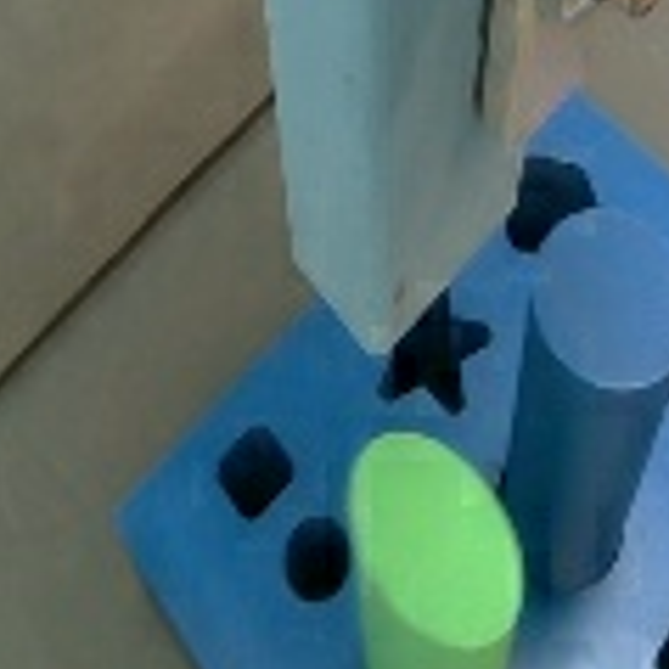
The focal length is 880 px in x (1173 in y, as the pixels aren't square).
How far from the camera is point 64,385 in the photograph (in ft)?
1.29

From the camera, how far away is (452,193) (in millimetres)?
153

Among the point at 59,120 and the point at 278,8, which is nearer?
the point at 278,8

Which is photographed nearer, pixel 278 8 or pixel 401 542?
pixel 278 8

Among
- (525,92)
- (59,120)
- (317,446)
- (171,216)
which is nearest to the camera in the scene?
(525,92)

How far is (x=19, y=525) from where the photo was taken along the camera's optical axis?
370mm

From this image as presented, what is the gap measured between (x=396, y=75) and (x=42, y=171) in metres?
0.30

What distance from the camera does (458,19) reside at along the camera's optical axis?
12.4 cm

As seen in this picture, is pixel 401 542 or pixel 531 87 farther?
pixel 401 542

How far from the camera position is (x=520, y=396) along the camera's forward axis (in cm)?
24.7

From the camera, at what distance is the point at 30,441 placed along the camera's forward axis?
15.13 inches

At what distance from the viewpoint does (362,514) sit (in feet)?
0.65

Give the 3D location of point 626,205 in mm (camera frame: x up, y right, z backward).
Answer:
(39, 119, -349)

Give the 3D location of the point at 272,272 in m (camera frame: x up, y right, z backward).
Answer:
(0.022, -0.028, -0.410)

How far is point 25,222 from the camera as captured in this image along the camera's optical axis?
1.282 feet

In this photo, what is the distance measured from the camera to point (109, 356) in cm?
39.8

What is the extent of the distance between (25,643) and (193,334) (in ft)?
0.37

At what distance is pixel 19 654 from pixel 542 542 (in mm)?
200

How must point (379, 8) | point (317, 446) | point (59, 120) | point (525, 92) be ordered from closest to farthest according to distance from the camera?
point (379, 8)
point (525, 92)
point (317, 446)
point (59, 120)

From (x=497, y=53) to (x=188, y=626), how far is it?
208 mm

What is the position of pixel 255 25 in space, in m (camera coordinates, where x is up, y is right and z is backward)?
(0.118, -0.039, -0.439)

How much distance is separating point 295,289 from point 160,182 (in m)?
0.08

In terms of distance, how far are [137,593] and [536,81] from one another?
0.875ft
